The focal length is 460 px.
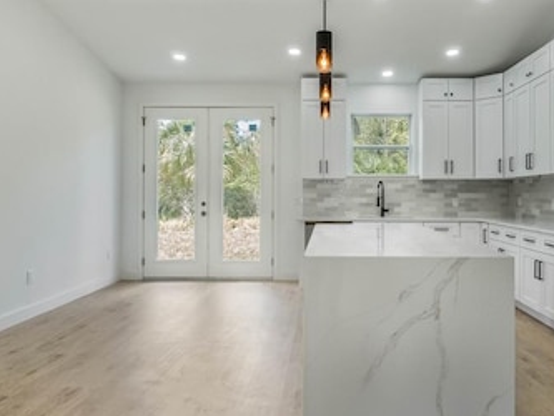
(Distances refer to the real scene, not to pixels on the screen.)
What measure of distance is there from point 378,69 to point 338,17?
55.3 inches

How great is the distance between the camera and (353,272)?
218 centimetres

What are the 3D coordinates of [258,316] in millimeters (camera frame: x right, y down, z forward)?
(-145, 1035, 4493)

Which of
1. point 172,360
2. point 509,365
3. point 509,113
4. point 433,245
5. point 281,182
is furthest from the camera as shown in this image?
point 281,182

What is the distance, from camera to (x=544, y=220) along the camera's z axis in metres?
4.89

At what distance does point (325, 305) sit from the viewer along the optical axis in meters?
2.21

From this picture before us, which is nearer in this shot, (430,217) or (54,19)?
(54,19)

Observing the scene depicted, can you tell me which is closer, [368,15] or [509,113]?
[368,15]

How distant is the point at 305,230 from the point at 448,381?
379cm

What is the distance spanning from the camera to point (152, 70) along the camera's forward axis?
241 inches

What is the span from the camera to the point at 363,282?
2177 millimetres

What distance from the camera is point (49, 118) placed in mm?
4797

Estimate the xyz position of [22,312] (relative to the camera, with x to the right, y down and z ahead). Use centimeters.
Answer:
(-223, 92, 445)

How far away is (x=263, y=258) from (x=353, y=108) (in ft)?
7.88

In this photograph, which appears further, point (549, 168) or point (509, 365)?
point (549, 168)

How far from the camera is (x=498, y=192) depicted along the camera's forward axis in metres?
5.90

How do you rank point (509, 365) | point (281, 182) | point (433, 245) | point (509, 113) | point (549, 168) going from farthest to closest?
1. point (281, 182)
2. point (509, 113)
3. point (549, 168)
4. point (433, 245)
5. point (509, 365)

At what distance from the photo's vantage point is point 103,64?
5.94m

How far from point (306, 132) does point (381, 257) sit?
3.99 m

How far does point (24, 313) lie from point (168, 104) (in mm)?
3241

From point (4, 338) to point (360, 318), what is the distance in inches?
124

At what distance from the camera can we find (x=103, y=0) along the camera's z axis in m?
4.43

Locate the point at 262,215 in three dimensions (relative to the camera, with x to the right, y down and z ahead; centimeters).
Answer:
(-17, 9, 645)
